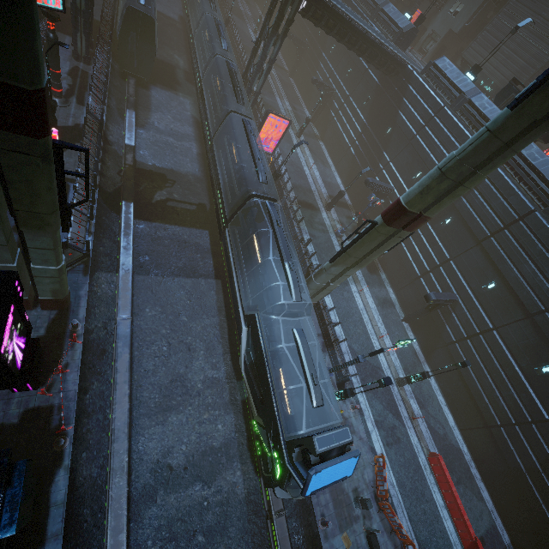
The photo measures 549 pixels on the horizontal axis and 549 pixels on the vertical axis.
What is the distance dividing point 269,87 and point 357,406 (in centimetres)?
4032

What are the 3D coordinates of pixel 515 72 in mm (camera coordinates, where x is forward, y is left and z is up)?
(28734, -25187, 21147)

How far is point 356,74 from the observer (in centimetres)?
3300

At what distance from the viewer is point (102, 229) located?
1608 centimetres

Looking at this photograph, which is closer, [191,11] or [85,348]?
[85,348]

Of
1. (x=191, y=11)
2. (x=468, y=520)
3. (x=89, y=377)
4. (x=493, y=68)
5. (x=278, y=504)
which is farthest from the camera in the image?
(x=191, y=11)

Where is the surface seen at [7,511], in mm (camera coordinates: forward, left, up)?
(6789, 6609, -5866)

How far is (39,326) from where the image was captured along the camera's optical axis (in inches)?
464

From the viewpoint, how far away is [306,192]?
28422 millimetres

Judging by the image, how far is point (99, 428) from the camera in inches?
463

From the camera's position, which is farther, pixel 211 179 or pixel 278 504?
pixel 211 179

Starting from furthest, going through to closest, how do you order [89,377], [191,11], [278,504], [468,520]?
[191,11] → [468,520] → [278,504] → [89,377]

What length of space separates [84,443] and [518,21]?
5024cm

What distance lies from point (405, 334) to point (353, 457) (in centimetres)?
1602

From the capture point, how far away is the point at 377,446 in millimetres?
16953

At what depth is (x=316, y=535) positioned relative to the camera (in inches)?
513

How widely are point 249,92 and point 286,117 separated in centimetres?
596

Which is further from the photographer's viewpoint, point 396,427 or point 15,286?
point 396,427

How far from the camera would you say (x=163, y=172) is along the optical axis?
70.4 ft

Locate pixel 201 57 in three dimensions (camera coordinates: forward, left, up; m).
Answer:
(26.86, 7.18, 21.28)

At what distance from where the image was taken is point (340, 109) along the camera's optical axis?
113 ft

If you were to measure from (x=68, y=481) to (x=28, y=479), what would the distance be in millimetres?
2675

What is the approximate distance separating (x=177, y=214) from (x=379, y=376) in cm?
1888
